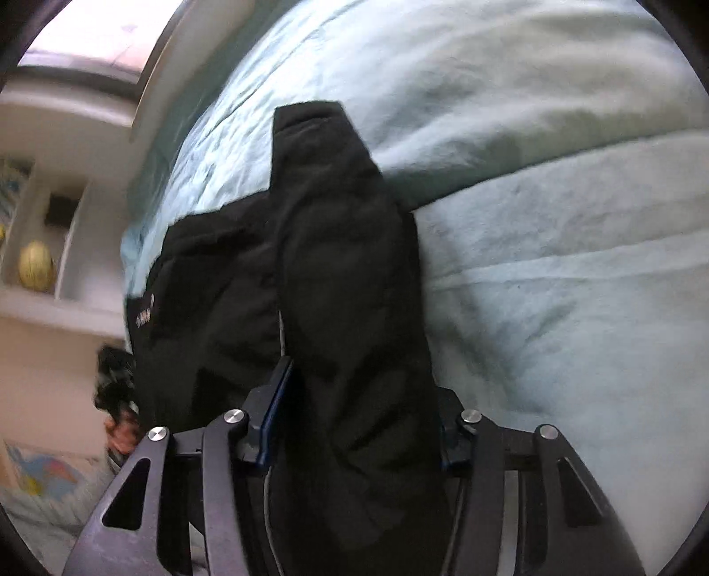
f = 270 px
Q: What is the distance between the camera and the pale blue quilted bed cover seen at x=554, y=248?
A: 8.7cm
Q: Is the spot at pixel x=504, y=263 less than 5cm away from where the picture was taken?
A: no
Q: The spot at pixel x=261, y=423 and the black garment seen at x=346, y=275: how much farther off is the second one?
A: 3.5cm
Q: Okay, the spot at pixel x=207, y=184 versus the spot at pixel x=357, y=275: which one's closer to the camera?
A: the spot at pixel x=357, y=275
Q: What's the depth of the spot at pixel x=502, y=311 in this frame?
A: 10.0cm
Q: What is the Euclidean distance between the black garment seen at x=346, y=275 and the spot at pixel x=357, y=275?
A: 0.5cm
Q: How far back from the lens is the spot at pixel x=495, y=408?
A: 9.7cm
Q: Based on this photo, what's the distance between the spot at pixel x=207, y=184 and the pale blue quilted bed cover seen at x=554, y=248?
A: 44.6cm
